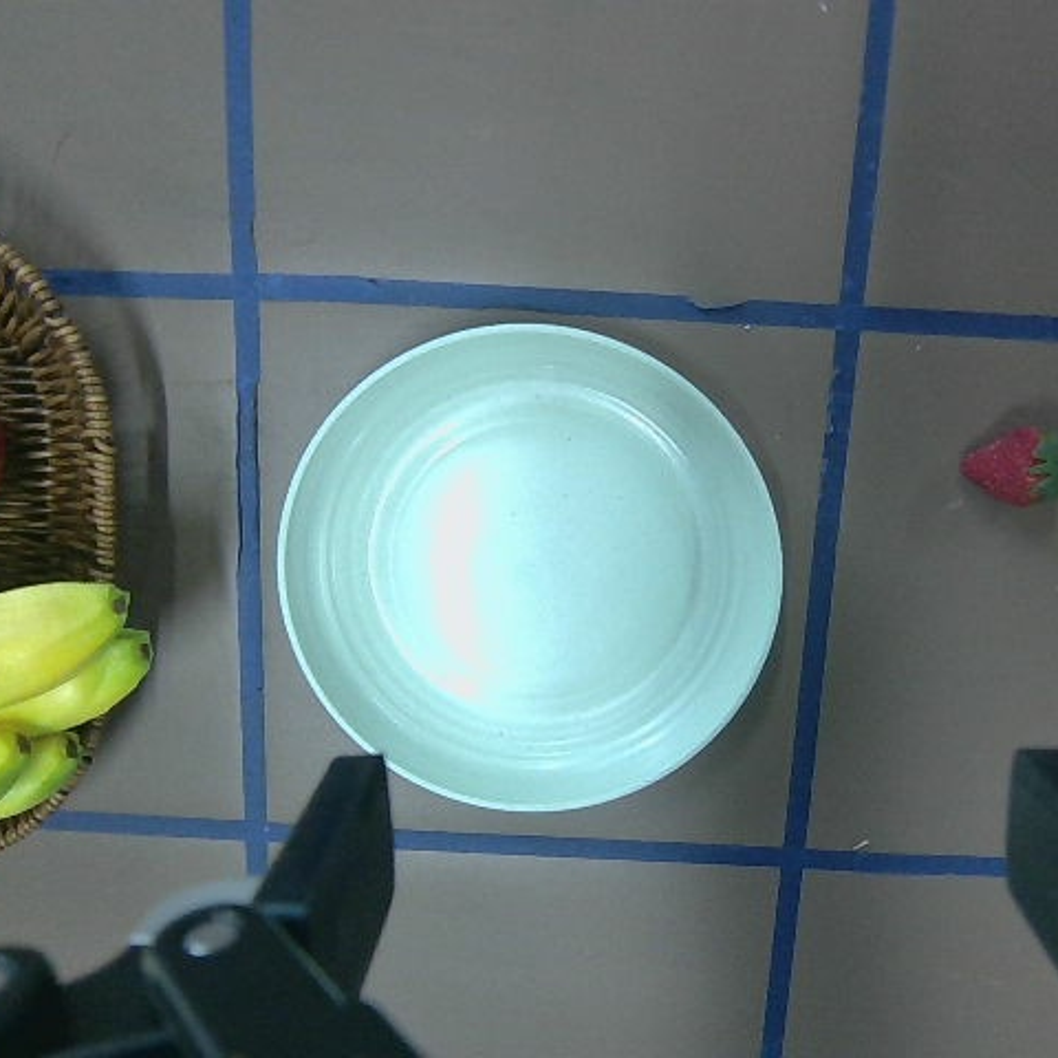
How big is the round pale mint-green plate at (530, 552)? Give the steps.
True size ≈ 19.8 cm
Edges: (353, 391), (705, 744)
Apparent size = sqrt((705 - 353)^2 + (744 - 391)^2) = 499 px
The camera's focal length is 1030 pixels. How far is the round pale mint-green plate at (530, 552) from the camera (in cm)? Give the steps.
Depth = focal length * true size / apparent size = 1030 * 19.8 / 499 = 40.9 cm
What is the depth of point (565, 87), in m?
0.390
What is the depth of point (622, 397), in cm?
40.3
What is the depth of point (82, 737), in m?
0.402
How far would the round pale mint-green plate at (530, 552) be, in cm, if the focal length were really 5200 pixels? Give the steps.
Depth = focal length * true size / apparent size = 5200 * 19.8 / 499 = 206.3 cm
